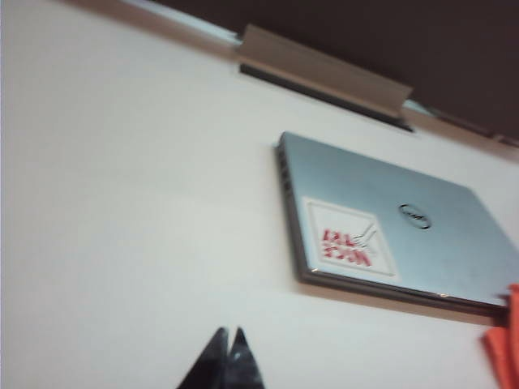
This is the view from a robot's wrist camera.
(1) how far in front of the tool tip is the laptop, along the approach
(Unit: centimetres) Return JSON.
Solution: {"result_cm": 26.8}
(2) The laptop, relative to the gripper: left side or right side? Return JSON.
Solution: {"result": "right"}
